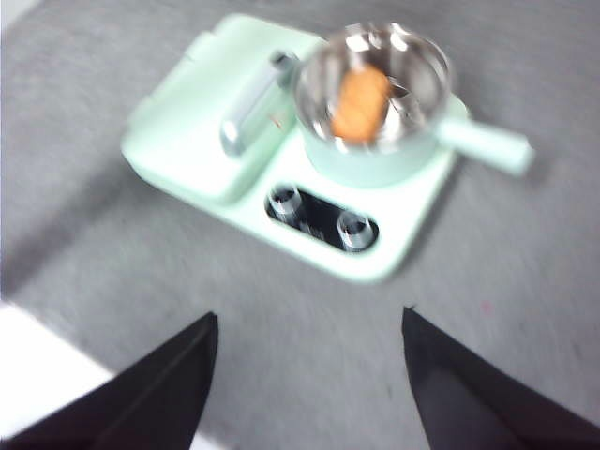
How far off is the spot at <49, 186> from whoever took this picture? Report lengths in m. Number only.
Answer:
0.595
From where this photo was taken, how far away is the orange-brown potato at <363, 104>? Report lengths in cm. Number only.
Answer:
41.3
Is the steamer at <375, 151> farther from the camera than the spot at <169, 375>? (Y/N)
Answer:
Y
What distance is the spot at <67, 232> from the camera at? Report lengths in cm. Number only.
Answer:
55.7
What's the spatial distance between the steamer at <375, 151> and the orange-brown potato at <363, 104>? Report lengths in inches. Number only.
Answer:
2.1
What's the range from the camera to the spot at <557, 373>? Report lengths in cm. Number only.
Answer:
40.9
